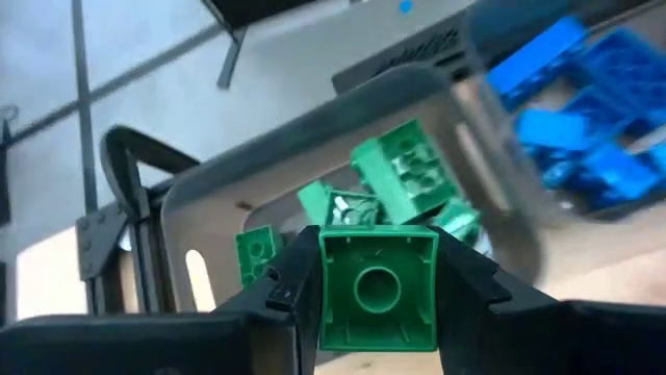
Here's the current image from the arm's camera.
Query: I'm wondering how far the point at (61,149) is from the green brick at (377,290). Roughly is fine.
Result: ~2.0 m
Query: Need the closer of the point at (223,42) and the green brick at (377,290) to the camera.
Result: the green brick at (377,290)
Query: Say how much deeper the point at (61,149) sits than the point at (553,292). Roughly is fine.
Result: ~1.4 m
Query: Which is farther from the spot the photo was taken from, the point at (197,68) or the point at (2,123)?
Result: the point at (2,123)
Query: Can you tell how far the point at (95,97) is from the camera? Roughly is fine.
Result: ~1.6 m
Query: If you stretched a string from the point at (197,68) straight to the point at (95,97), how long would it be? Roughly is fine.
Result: ~0.6 m
